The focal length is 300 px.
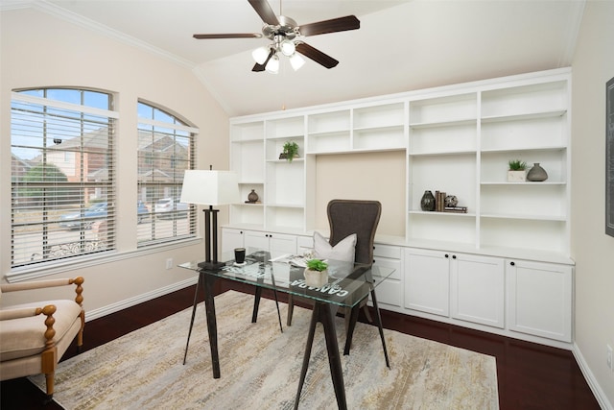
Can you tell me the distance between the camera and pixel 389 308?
338cm

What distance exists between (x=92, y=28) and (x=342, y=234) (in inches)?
130

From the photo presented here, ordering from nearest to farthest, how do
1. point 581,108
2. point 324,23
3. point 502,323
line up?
point 324,23
point 581,108
point 502,323

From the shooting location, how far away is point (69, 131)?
2943 mm

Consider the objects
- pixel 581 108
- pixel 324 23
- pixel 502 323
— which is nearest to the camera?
pixel 324 23

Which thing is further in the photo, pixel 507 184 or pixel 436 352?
pixel 507 184

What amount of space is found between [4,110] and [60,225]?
1082 millimetres

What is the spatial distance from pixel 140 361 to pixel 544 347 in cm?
338

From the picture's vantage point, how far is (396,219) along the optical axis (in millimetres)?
3750

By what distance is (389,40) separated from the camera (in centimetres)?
299

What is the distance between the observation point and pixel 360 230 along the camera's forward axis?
3.16 m

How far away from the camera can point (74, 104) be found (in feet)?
9.68

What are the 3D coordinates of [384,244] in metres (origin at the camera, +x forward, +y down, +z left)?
(3.33, 0.44, -0.86)

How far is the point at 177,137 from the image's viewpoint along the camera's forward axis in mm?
4031

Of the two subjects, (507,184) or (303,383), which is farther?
(507,184)

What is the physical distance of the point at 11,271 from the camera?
2572mm

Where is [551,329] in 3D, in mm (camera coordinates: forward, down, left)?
(2604, 1087, -2128)

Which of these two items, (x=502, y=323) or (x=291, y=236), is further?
(x=291, y=236)

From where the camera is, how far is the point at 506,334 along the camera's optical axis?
2787 millimetres

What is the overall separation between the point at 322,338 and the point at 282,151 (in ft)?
9.24

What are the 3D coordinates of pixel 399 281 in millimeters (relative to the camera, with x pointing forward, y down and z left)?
(3283, 844, -1018)

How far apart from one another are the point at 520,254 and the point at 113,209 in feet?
13.8

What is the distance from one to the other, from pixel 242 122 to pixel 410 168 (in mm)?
2640
